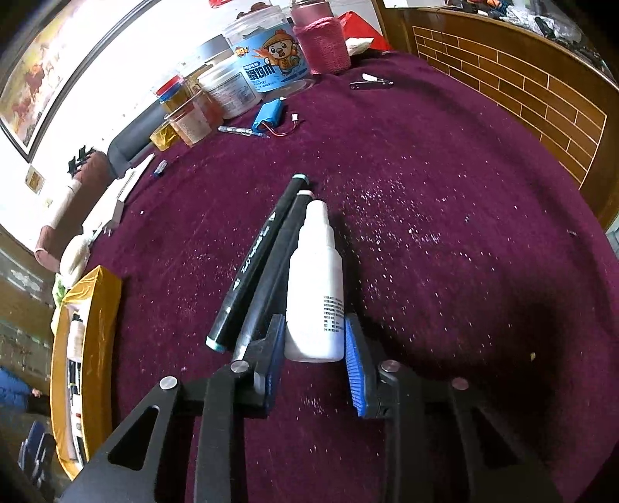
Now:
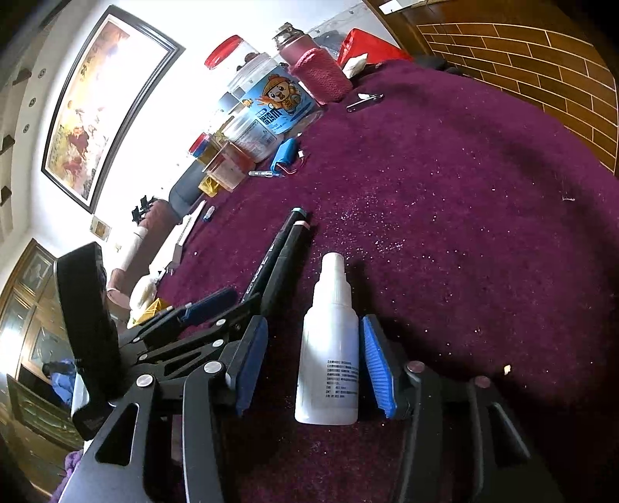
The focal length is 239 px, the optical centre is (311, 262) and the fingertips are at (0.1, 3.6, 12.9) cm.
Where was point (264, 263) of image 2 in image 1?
[264, 234]
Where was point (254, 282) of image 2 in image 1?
[252, 257]
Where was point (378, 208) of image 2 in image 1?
[407, 195]
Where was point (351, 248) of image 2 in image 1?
[381, 232]
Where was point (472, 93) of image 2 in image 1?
[492, 111]
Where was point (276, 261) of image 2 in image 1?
[279, 233]
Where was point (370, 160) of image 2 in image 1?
[389, 144]
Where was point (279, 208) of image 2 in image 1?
[267, 172]
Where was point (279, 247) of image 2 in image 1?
[282, 216]
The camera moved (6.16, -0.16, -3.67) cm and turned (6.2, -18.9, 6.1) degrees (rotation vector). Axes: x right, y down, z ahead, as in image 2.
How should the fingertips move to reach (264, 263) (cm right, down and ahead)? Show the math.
Match in image 1: (264, 234)
Lens distortion: small
Without the rotation = (264, 234) rotated by (-6.2, 18.9, -6.1) degrees = (342, 261)
Shift in x = 342 - 264 = 78 px
Pixels from centre = 342 - 311 = 31 px
Depth = (focal length × move right - pixels from centre × move ahead) / shift = (239 × 6.16 - 31 × (-3.67)) / 78 = (1472.24 - (-113.77)) / 78 = 1586.01 / 78 = 20.3 cm
Right of the camera = (x - centre x) × depth / focal length = (264 - 311) × 20.3 / 239 = -4.0 cm
Down from the camera = (y - centre y) × depth / focal length = (263 - 262) × 20.3 / 239 = 0.1 cm
From the fingertips = (right, down, depth) - fingertips = (-4.0, 0.1, 20.3) - (0.1, 3.6, 12.9) = (-4.1, -3.5, 7.4) cm
If I closed now, would that point be between the fingertips? no
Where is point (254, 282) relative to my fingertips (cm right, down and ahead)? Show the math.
Match in image 1: (252, 257)
Lens distortion: small
Without the rotation = (252, 257) rotated by (-6.2, 18.9, -6.1) degrees = (333, 285)
Shift in x = 333 - 254 = 79 px
Pixels from centre = 333 - 311 = 22 px
Depth = (focal length × move right - pixels from centre × move ahead) / shift = (239 × 6.16 - 22 × (-3.67)) / 79 = (1472.24 - (-80.74)) / 79 = 1552.98 / 79 = 19.7 cm
Right of the camera = (x - centre x) × depth / focal length = (254 - 311) × 19.7 / 239 = -4.7 cm
Down from the camera = (y - centre y) × depth / focal length = (282 - 262) × 19.7 / 239 = 1.6 cm
From the fingertips = (right, down, depth) - fingertips = (-4.7, 1.6, 19.7) - (0.1, 3.6, 12.9) = (-4.8, -2.0, 6.8) cm
If I closed now, would that point be between the fingertips? no
